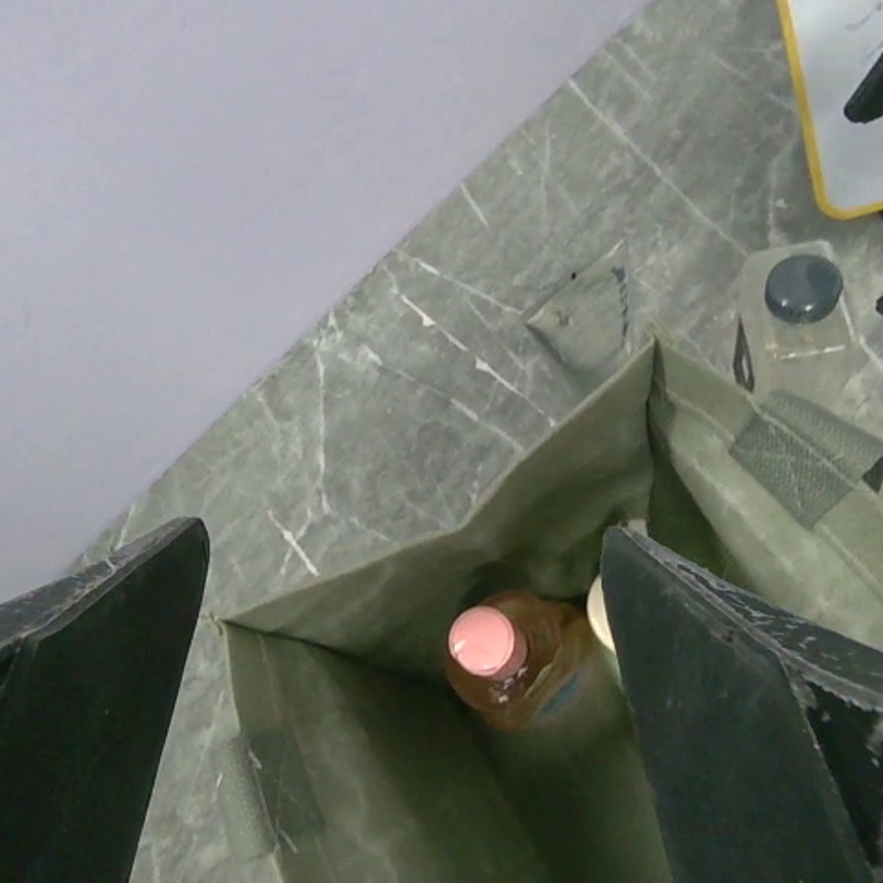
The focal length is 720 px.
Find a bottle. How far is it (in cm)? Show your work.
Position in the image: (797, 339)
Edges: (740, 321), (850, 326)
Span in pixels = sqrt((850 - 740)^2 + (326 - 321)^2) = 110 px
Actual span ≈ 5.6 cm
Distance = focal length * actual span / span in pixels = 720 * 5.6 / 110 = 36.7 cm
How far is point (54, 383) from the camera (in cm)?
56.3
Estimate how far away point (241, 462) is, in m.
0.666
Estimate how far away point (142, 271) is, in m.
0.549
